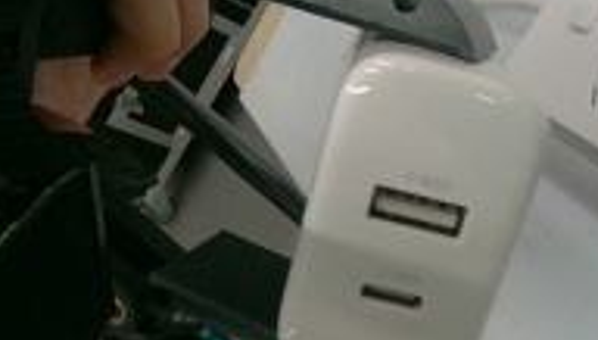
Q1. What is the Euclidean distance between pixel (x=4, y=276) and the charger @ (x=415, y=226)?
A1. Roughly 52 mm.

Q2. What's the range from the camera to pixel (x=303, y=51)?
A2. Looks like 528 mm.

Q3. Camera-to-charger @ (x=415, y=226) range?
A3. That's 72 mm.

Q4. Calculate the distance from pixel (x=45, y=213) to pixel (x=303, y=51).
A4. That's roughly 445 mm.

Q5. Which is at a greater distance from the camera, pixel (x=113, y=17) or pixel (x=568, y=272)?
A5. I'd go with pixel (x=568, y=272).

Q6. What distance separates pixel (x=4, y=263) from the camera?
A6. Looks like 87 mm.

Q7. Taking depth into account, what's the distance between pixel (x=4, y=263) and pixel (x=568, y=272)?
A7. About 241 mm apart.

